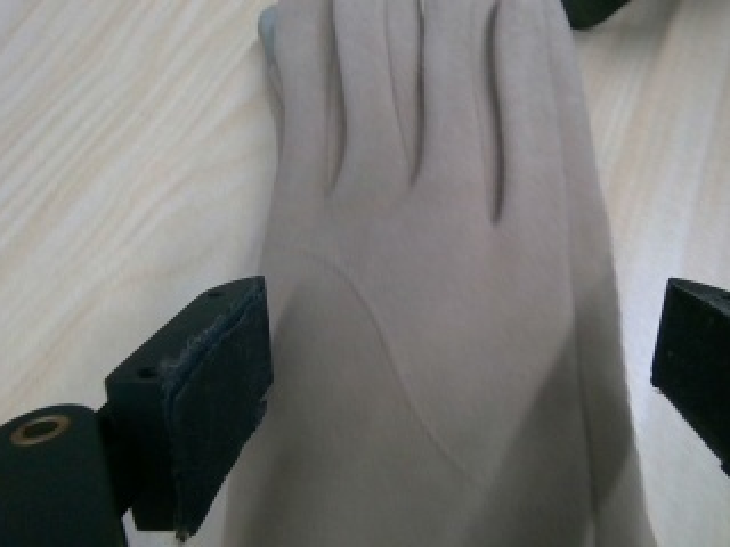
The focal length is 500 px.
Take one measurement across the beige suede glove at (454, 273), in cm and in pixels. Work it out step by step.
Real span: about 9.8 cm
Edges: (265, 273), (612, 273)
Span in the image = 612 - 265 = 347 px
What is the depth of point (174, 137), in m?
0.159
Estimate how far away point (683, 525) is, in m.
0.124
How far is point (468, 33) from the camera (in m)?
0.177
